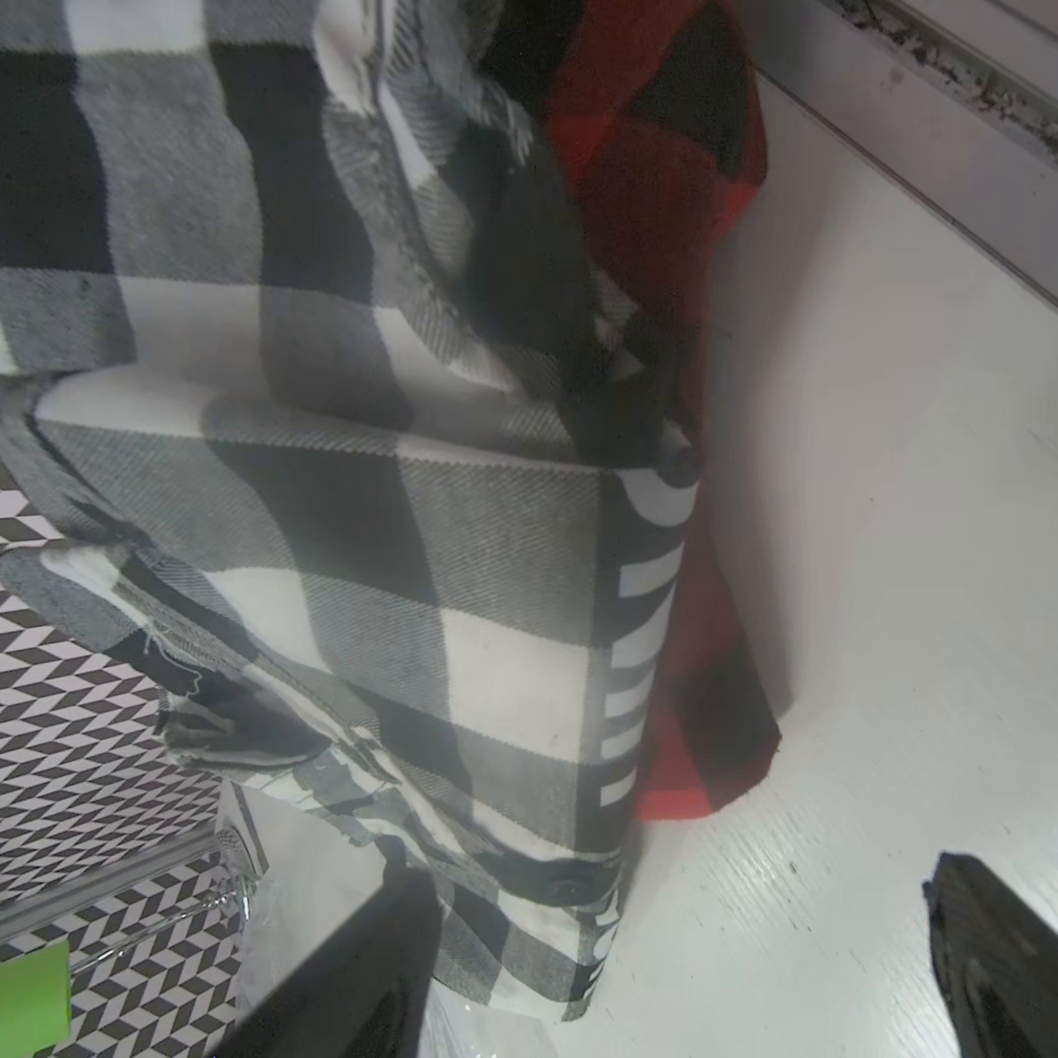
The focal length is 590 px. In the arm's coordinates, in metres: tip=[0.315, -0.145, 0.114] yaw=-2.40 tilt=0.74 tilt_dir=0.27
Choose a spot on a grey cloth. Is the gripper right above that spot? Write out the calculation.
Grey cloth: at (316, 391)
Going straight down, the gripper lands at: (852, 684)
Offset right in the picture ≈ -0.078 m
Offset up in the picture ≈ 0.074 m
Picture right, in the arm's axes = (cos(yaw), sin(yaw)) = (cos(-2.40), sin(-2.40)) = (-0.737, -0.675)
Picture up, in the arm's axes = (-sin(yaw), cos(yaw)) = (0.675, -0.737)
Move = offset right · picture right + offset up · picture up = -0.078 · (-0.737, -0.675) + 0.074 · (0.675, -0.737) = (0.107, -0.002) m
Target = tip + move = (0.315, -0.145) + (0.107, -0.002) = (0.422, -0.147) m
Distance to move = √(0.107² + (-0.002)²) = 0.107 m
Lined up (within 0.02 m)? 0.107 ≥ 0.02, so no
